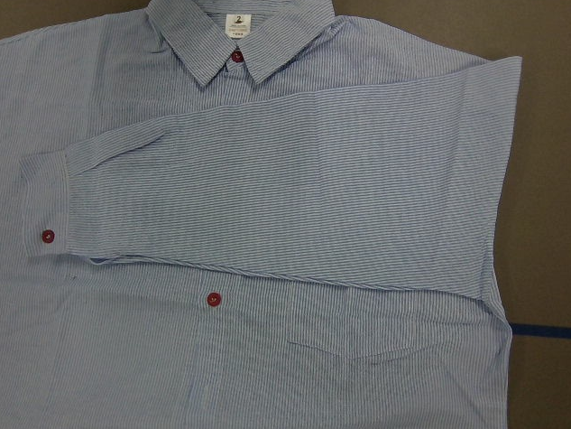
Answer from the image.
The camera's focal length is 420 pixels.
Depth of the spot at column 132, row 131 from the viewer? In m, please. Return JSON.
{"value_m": 0.412}
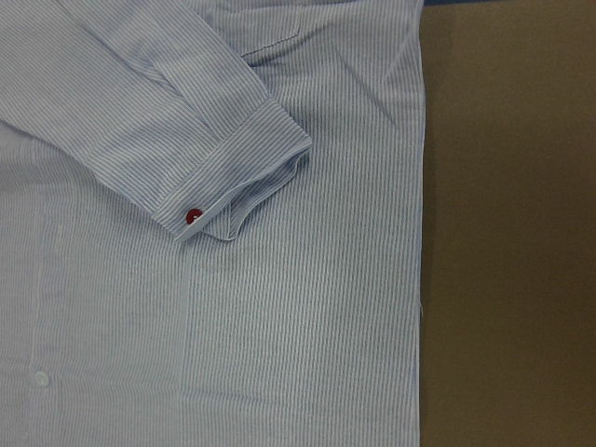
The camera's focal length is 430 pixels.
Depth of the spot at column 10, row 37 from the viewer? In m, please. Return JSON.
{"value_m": 0.342}
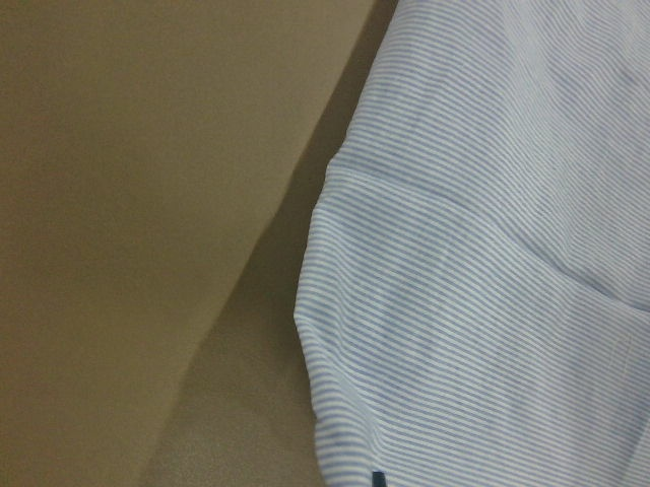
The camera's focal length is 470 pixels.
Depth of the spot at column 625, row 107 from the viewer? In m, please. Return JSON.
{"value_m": 0.257}
